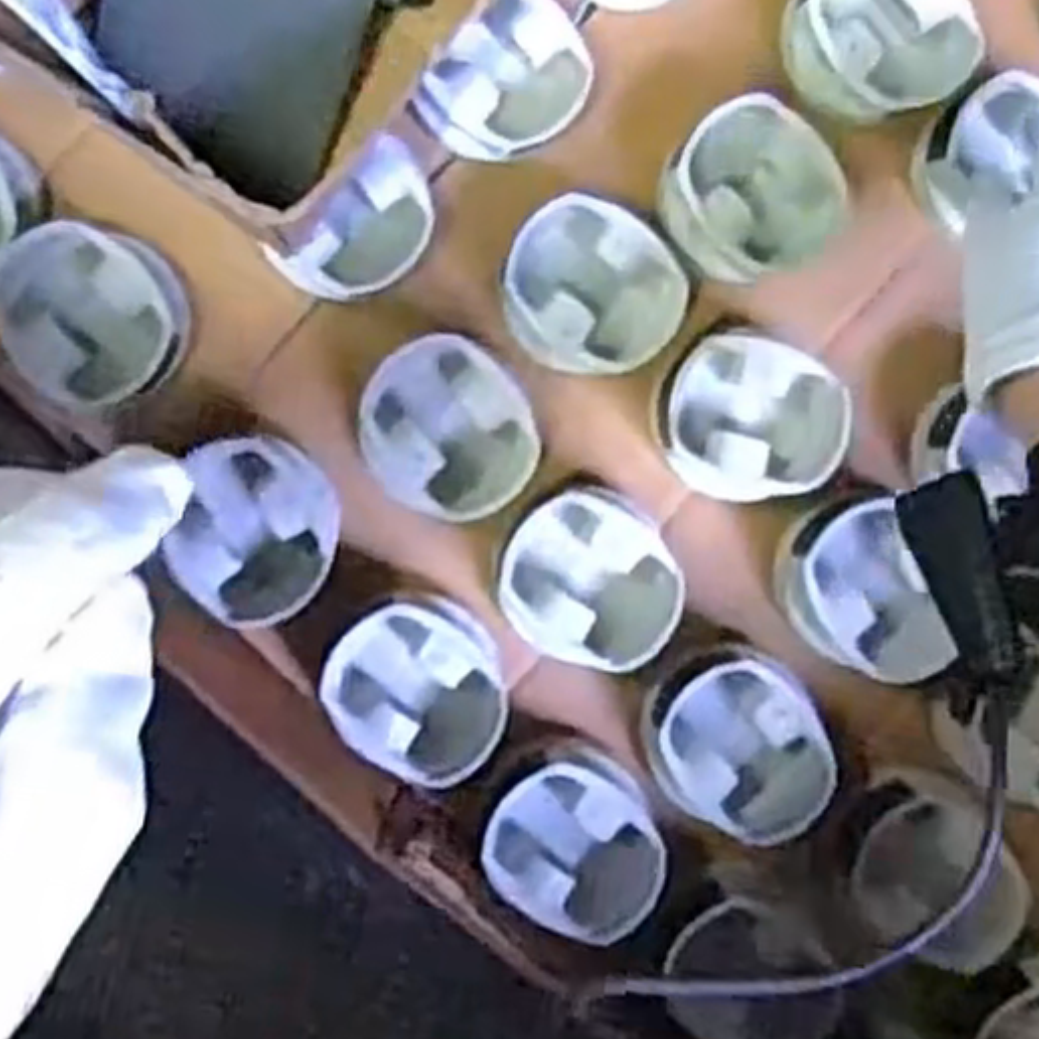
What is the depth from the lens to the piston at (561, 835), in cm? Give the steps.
Edges: (574, 747), (574, 943)
Actual size parallel to the image plane ≈ 8.4 cm
Size in the image = 943 - 747 = 196 px
Focal length ≈ 1480 px
Depth = focal length · actual size / size in the image = 1480 · 8.4 / 196 = 63.4 cm
